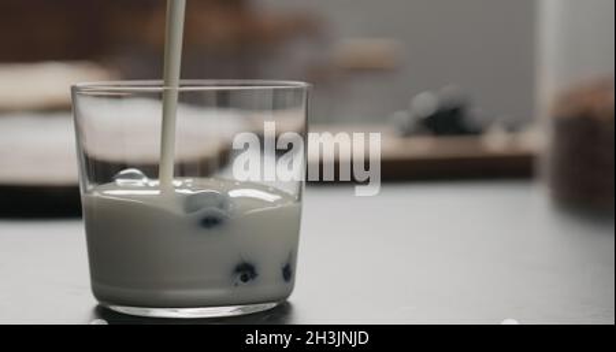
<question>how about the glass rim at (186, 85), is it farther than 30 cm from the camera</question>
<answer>yep</answer>
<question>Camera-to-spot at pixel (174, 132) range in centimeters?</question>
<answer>62</answer>
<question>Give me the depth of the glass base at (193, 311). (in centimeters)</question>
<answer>62</answer>
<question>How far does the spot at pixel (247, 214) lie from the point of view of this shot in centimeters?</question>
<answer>63</answer>
